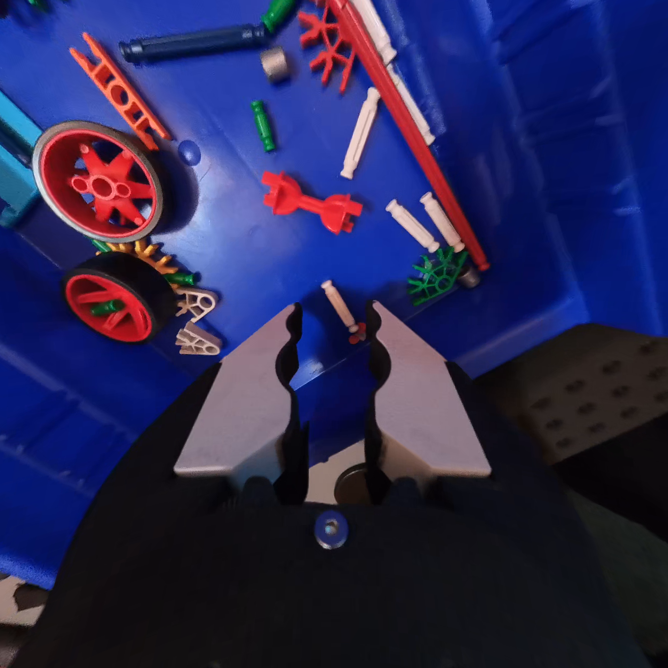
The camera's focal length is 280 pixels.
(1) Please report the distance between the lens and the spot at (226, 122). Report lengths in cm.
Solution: 11.9 centimetres.
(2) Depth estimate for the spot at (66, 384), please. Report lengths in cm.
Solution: 11.9 centimetres.
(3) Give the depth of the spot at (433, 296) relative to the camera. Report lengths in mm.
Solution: 151 millimetres.
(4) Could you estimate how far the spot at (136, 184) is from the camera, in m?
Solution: 0.115 metres.
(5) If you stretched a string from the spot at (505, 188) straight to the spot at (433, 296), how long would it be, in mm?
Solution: 59 millimetres.
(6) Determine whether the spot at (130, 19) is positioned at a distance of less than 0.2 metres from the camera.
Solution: Yes.
